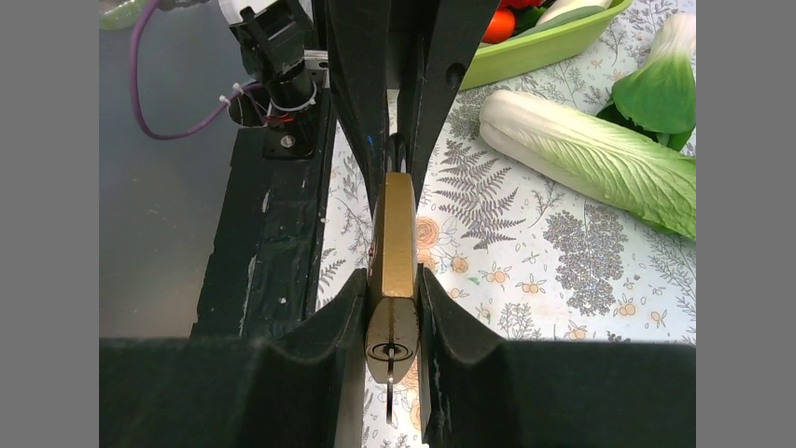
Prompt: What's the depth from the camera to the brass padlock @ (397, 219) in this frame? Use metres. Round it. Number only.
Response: 0.11

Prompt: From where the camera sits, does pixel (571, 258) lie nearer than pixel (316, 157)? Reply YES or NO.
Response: YES

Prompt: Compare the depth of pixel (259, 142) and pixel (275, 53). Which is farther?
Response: pixel (259, 142)

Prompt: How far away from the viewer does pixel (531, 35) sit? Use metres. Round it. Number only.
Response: 0.44

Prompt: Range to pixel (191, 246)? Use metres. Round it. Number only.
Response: 0.43

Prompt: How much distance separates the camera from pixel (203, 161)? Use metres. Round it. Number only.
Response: 0.49

